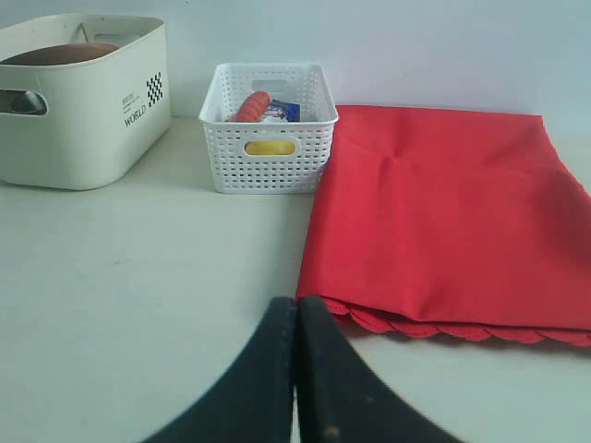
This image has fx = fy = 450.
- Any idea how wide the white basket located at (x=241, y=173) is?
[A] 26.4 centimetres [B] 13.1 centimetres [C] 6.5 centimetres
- B
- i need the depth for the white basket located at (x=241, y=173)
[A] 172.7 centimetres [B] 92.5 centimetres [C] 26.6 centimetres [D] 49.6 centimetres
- D
